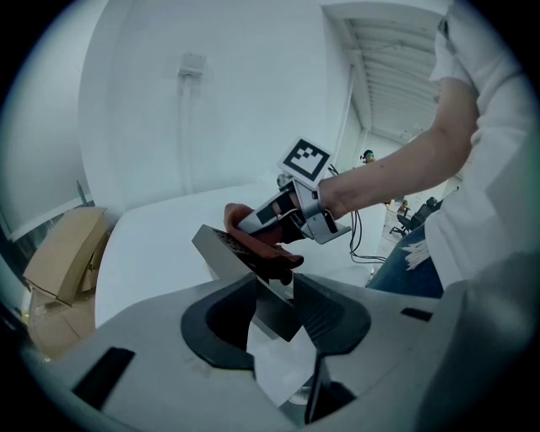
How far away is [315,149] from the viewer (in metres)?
0.169

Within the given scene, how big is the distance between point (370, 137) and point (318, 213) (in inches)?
225.02

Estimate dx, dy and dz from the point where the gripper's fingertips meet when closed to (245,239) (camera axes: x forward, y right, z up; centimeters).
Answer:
(7.3, -4.7, 1.6)

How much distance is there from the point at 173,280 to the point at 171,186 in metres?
0.386

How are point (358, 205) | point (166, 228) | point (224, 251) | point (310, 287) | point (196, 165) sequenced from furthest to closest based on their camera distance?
point (196, 165) → point (166, 228) → point (358, 205) → point (224, 251) → point (310, 287)

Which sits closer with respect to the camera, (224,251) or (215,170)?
(224,251)

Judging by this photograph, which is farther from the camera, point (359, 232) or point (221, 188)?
point (221, 188)

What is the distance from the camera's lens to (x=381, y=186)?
0.150 meters

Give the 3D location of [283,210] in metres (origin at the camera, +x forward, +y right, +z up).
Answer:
(0.188, 0.017, 0.005)

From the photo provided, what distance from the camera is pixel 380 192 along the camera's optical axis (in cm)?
15.4

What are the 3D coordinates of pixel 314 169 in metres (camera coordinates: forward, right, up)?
(0.166, 0.058, 0.063)

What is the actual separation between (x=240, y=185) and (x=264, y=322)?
0.649 meters

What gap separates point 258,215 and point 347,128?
3.137m

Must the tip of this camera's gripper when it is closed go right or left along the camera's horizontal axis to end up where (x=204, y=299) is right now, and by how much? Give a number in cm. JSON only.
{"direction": "left", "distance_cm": 4.0}

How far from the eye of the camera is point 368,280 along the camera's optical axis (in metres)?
0.234

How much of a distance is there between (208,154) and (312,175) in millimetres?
488

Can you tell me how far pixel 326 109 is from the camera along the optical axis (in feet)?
3.306

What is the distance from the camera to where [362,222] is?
44.3 centimetres

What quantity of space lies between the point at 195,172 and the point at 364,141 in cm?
562.1

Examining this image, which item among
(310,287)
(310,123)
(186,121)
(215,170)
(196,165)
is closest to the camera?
(310,287)

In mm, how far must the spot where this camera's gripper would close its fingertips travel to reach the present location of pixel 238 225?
116

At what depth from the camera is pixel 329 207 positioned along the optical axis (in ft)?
0.617

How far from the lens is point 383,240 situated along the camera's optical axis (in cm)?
196.4

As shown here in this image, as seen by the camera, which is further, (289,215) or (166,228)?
(166,228)

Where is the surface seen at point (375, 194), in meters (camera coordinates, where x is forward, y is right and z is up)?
(0.158, 0.154, 0.029)

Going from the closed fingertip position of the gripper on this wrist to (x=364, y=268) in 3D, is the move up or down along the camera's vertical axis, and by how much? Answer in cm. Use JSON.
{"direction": "down", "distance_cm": 8.3}

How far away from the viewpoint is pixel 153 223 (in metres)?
0.291
